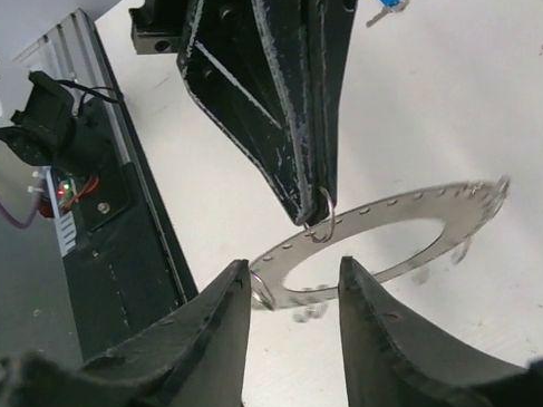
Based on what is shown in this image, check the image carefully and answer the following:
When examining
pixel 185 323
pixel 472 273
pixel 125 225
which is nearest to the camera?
pixel 185 323

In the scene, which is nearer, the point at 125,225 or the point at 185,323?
the point at 185,323

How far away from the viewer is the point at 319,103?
6.72 inches

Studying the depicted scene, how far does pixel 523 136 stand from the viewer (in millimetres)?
416

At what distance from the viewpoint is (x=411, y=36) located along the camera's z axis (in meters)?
0.506

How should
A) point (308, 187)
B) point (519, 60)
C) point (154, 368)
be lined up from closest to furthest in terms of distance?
point (154, 368) → point (308, 187) → point (519, 60)

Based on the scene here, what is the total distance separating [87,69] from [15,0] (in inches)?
6.69

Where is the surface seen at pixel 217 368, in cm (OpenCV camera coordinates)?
(-0.9, 2.8, 8.1)

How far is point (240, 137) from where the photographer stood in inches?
7.65

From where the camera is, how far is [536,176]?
0.398m

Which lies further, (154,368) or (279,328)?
(279,328)

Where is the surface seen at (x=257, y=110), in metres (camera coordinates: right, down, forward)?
(-0.005, -0.036, 0.188)

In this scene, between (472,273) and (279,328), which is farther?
(279,328)

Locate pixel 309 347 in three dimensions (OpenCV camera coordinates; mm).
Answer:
(34, 129, 429)

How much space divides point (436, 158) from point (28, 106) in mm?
438

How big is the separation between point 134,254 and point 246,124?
39.7 centimetres

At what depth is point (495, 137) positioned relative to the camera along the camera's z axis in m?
0.426

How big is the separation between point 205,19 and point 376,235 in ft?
0.997

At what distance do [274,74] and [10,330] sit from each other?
0.571 m

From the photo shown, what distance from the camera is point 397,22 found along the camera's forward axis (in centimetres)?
52.0

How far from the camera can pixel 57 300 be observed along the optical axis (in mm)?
580

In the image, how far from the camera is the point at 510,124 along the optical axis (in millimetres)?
425

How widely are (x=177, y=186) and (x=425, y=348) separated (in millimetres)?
508
